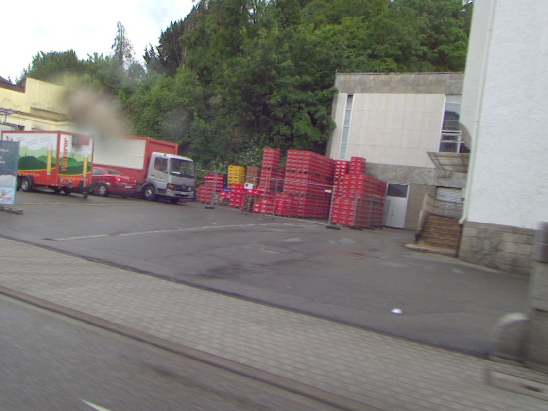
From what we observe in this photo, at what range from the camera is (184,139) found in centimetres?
3994

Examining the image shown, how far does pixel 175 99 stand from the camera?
3993 cm

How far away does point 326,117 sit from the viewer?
37.7 meters

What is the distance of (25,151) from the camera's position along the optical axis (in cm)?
2000

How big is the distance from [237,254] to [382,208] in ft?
88.4

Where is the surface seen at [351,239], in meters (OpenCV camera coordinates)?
(2.81, 1.22, 18.45)

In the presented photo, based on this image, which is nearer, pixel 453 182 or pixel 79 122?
pixel 453 182

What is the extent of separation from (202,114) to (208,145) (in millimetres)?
3823

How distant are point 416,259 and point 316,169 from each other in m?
19.4

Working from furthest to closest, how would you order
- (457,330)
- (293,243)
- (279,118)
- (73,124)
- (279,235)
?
(73,124) → (279,118) → (279,235) → (293,243) → (457,330)

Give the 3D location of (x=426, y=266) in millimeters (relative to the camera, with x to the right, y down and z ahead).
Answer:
(3914, 1536, 13272)

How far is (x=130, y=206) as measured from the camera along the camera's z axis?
65.1 feet

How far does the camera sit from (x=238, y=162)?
37904mm

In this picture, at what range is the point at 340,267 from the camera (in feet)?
36.9

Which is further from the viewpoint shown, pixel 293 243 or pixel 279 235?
pixel 279 235

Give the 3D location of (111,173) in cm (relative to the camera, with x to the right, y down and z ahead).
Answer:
(-810, -156, 2297)

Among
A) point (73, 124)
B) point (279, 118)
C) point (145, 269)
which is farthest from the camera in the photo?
point (73, 124)

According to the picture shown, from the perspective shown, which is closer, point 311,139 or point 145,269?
point 145,269

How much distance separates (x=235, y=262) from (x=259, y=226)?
31.3ft

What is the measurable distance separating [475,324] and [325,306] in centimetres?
215

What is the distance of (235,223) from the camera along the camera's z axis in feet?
64.3

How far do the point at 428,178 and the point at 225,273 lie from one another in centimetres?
2946

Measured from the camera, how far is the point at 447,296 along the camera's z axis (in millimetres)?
9238
